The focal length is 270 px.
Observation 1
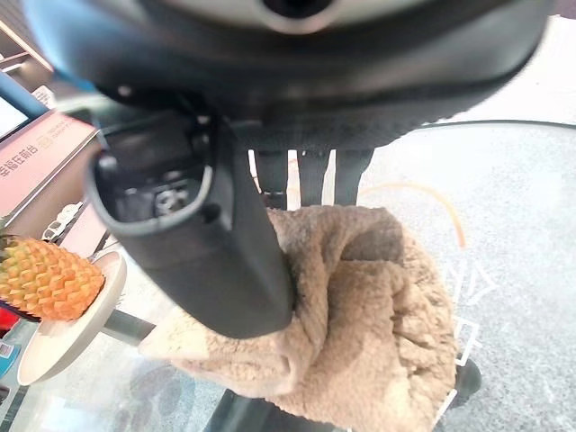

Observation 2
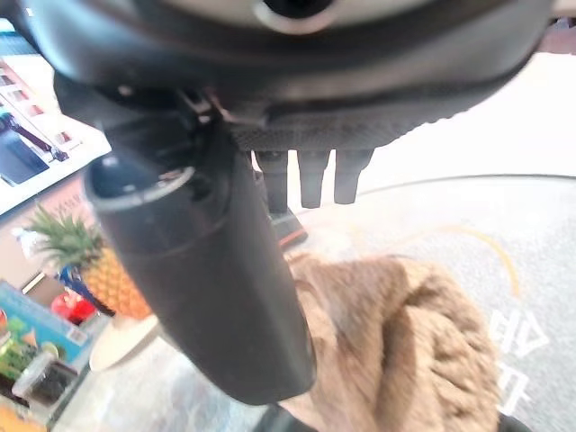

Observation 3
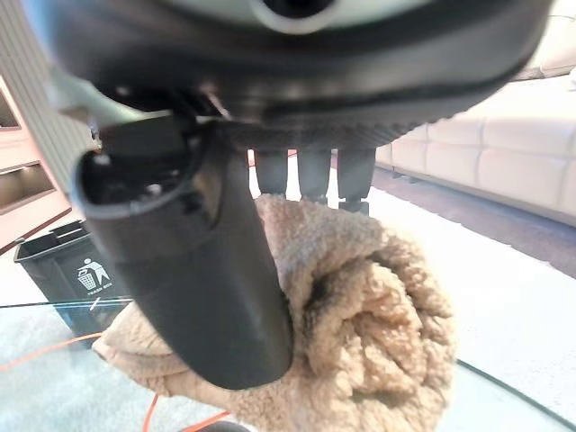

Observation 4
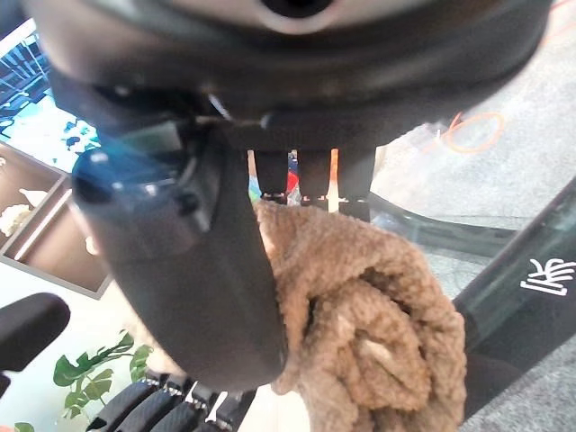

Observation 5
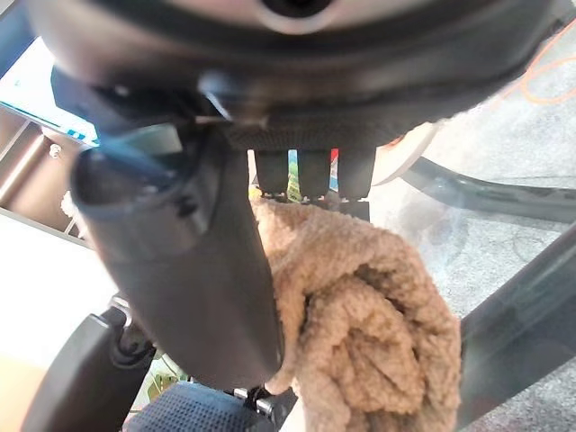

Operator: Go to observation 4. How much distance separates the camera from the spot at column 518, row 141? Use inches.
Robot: 25.3 inches
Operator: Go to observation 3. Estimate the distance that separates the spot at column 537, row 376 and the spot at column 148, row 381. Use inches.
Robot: 22.6 inches
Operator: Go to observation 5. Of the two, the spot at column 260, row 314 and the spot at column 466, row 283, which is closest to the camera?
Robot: The spot at column 260, row 314
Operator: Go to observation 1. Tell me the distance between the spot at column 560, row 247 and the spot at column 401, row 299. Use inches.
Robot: 18.0 inches
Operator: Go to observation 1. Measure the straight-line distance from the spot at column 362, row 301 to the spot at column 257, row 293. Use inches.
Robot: 1.9 inches
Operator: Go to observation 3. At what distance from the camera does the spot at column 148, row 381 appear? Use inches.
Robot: 4.5 inches
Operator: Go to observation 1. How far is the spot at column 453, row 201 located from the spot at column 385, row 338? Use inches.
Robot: 21.9 inches
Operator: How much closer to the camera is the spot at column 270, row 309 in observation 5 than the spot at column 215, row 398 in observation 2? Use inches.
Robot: 7.0 inches
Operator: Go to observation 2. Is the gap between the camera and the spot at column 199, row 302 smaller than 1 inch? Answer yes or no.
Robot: No
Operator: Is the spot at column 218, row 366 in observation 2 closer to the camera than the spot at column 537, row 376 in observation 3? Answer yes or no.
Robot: Yes
